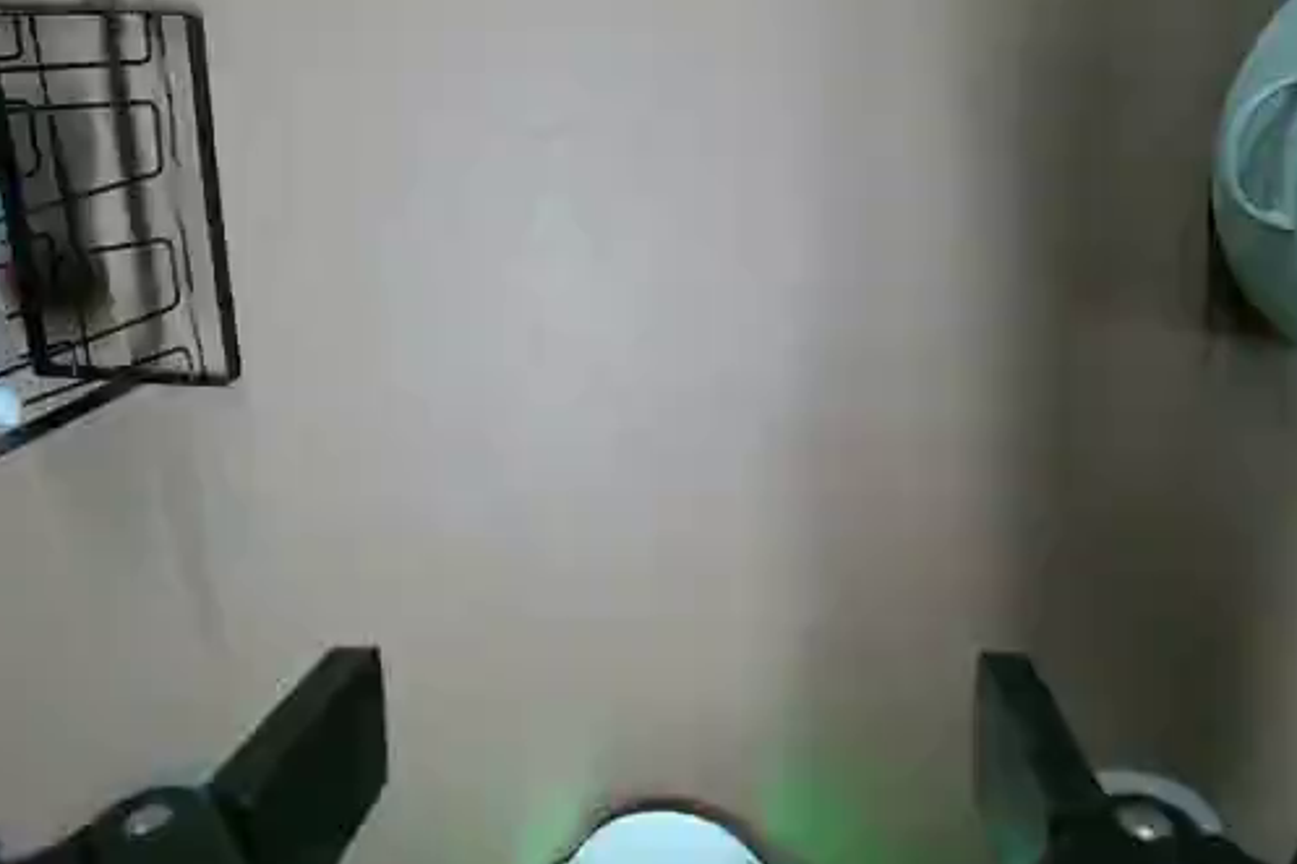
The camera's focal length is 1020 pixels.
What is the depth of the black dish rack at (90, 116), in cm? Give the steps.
Physical size ≈ 24.7 cm
Edge pixels: (70, 6), (70, 421)
Apparent size = 421 - 6 = 415 px
Depth = focal length · physical size / apparent size = 1020 · 24.7 / 415 = 60.7 cm
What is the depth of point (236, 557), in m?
0.690
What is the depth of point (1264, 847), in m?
0.706
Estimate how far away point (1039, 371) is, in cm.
61.7
